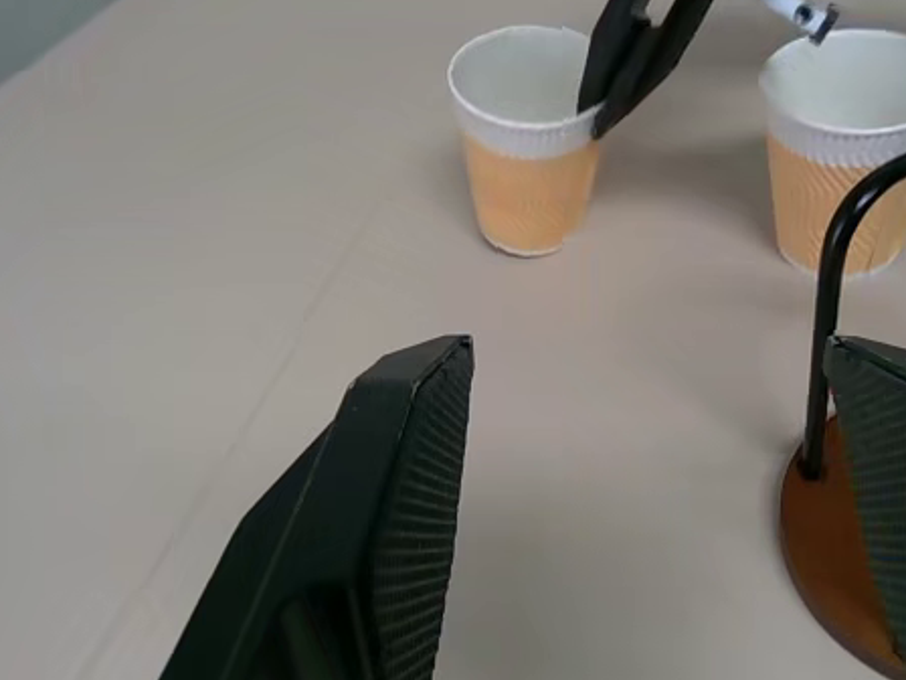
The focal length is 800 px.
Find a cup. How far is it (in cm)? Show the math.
Position in the image: (514, 75)
Edge pixels: (514, 26), (541, 253)
Size in the image = √((541 - 514)² + (253 - 26)²) = 229 px
Actual size ≈ 10.7 cm
Distance from the camera = focal length · actual size / size in the image = 800 · 10.7 / 229 = 37.4 cm
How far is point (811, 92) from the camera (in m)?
0.343
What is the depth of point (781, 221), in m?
0.349
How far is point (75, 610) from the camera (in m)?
0.297
